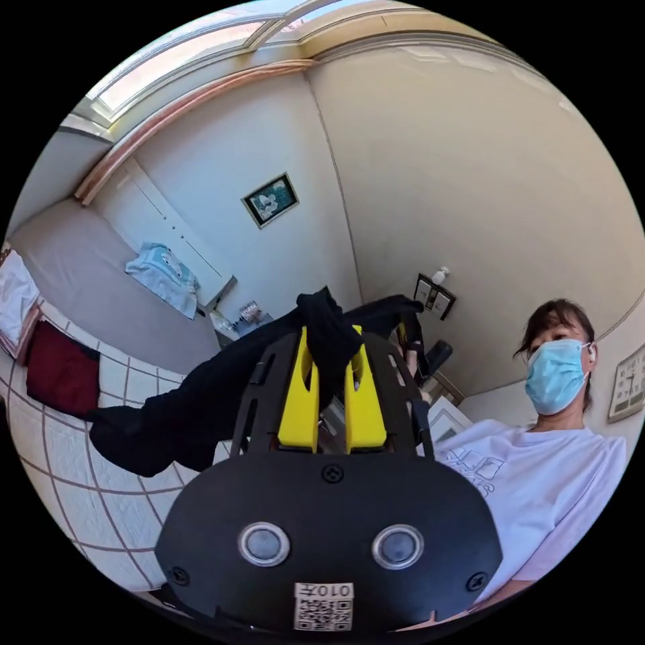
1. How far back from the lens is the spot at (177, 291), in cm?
Looks like 154.0 centimeters.
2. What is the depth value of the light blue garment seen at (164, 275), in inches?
Maybe 53.6 inches.
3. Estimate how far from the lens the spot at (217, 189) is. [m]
The camera is 1.589 meters from the spot at (217, 189).
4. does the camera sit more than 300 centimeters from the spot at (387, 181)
Nope
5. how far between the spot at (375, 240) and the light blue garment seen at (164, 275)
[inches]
~120.2 inches
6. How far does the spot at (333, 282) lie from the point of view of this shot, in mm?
The depth is 4030 millimeters.
